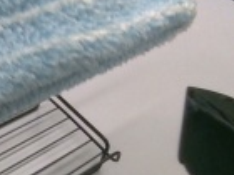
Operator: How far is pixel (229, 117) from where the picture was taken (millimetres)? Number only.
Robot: 90
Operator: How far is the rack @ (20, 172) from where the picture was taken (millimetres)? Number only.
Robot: 362
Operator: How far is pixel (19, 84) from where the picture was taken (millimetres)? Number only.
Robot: 143
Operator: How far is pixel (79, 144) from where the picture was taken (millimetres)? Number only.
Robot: 408
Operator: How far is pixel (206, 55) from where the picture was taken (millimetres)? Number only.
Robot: 589
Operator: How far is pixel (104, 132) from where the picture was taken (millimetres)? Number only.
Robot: 429
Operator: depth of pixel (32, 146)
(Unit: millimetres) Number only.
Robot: 390
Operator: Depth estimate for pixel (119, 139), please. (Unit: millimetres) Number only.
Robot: 428
